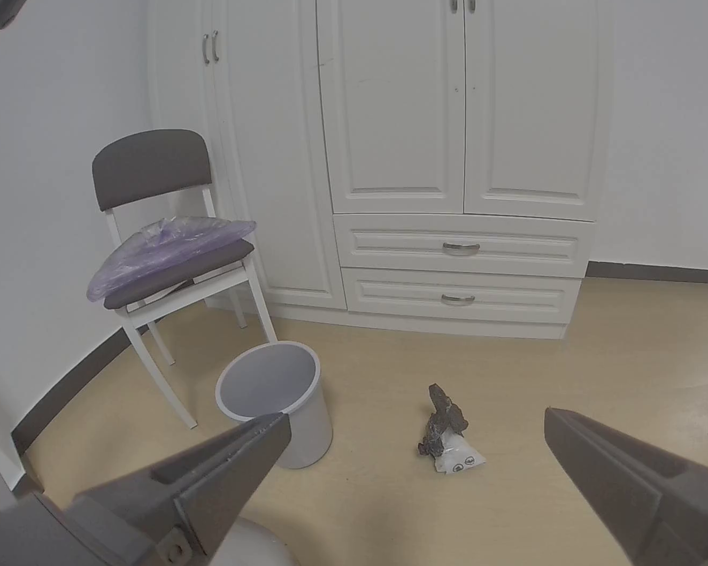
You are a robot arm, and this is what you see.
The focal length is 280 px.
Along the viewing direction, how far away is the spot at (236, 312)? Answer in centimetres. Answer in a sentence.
The range from the camera to the spot at (236, 312) is 115.1 cm.
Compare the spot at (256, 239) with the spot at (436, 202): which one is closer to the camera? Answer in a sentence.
Of the two, the spot at (256, 239) and the spot at (436, 202), the one nearest the camera is the spot at (436, 202).
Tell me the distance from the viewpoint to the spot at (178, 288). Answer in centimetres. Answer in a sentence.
From where the picture was taken, the spot at (178, 288) is about 63.4 cm away.
